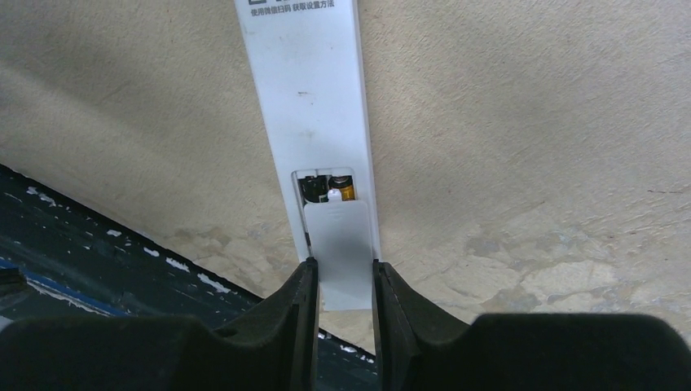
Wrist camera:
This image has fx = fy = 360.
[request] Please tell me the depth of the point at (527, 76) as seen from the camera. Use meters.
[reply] 0.127 m.
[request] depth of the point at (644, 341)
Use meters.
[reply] 0.033 m.
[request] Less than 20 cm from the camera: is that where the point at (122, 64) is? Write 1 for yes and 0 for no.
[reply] 1
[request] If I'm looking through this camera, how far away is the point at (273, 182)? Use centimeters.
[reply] 16.0 cm.
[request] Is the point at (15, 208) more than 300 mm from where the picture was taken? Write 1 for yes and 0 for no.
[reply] 0
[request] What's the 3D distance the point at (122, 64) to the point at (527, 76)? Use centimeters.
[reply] 15.3 cm.
